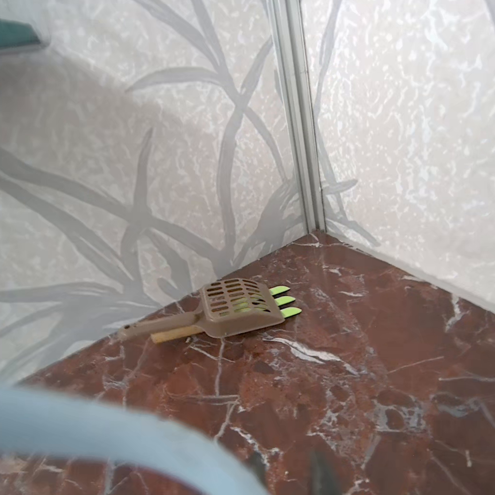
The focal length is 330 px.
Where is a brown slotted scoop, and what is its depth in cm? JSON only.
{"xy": [239, 307], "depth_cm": 40.0}
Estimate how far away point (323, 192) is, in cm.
59.7
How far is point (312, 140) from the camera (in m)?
0.547
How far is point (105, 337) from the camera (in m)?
0.465
